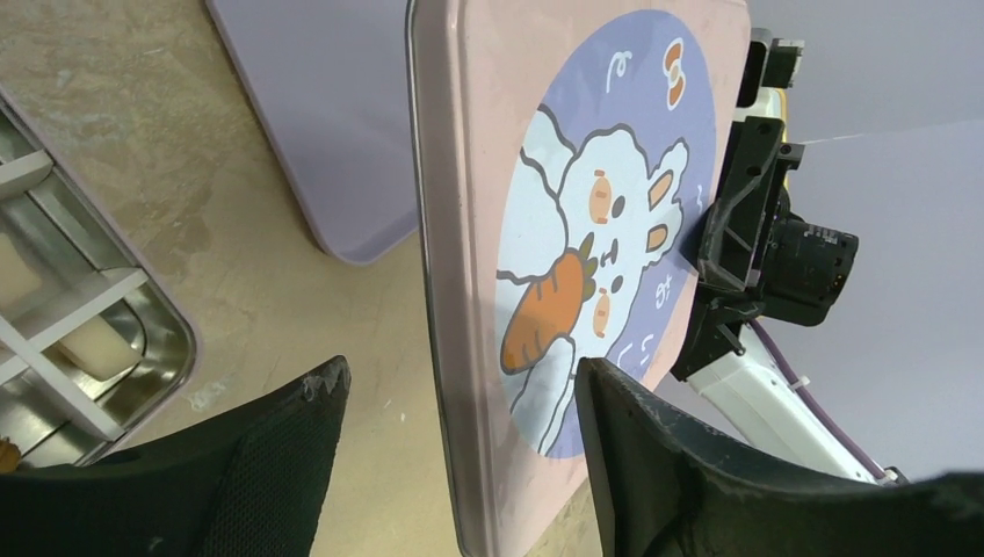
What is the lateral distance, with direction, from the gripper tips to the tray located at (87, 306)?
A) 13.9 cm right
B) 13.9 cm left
B
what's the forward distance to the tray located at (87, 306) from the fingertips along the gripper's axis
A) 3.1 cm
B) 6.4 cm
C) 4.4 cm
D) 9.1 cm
A
